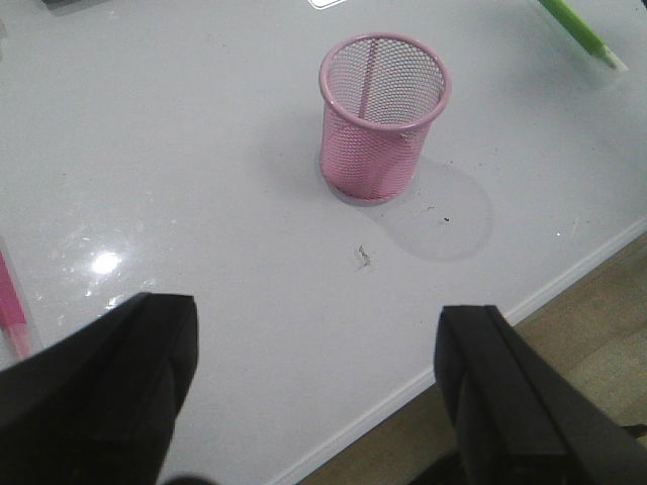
From this vantage point, how far off is the spot at pixel <317, 158>?
42.5 centimeters.
Check which of the spot at pixel <80, 412> and the spot at pixel <510, 187> is farther from the camera.
The spot at pixel <510, 187>.
Say how far the spot at pixel <189, 290> is from the spot at pixel <80, 412>.
29.3 centimeters.
What's the spatial distance between the spot at pixel <560, 288> and the spot at pixel <510, 187>?
9.2 centimeters.
Say whether the spot at pixel <59, 161> is located less than 59 centimeters from the camera that shot this.
Yes.
